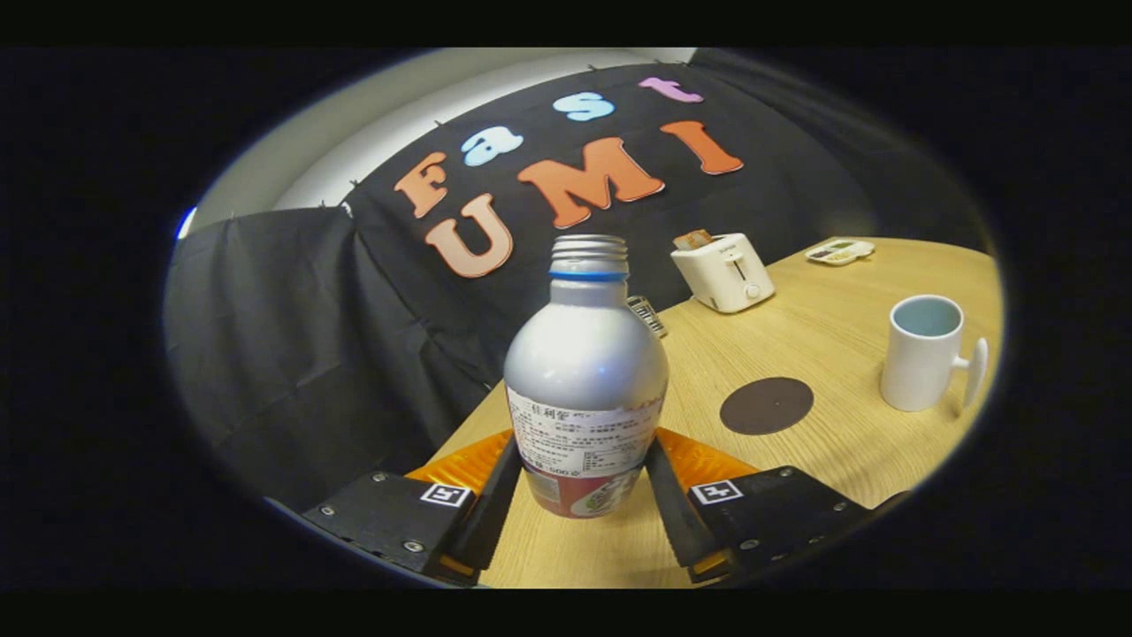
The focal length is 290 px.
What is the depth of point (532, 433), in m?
0.105
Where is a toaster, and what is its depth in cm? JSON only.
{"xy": [726, 270], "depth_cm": 46.5}
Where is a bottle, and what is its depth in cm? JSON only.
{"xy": [585, 388], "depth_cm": 9.2}
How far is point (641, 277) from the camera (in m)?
0.888
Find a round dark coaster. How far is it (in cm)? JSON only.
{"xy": [767, 405], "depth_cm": 25.1}
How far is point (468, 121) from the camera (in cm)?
77.5
